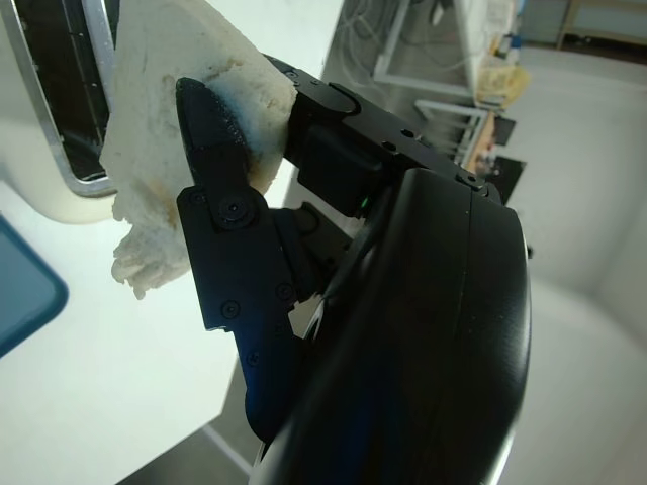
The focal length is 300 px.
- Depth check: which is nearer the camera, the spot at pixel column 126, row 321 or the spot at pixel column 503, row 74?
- The spot at pixel column 126, row 321
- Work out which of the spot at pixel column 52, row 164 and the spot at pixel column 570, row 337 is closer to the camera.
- The spot at pixel column 52, row 164
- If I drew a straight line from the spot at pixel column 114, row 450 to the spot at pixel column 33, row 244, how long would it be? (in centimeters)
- 41.7 cm
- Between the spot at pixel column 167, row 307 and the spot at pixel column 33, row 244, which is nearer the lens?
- The spot at pixel column 33, row 244
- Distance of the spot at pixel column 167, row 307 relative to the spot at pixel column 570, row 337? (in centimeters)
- 385.2 cm
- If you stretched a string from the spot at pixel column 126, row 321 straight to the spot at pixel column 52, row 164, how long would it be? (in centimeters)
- 34.4 cm
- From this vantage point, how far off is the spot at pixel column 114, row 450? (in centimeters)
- 51.9 cm
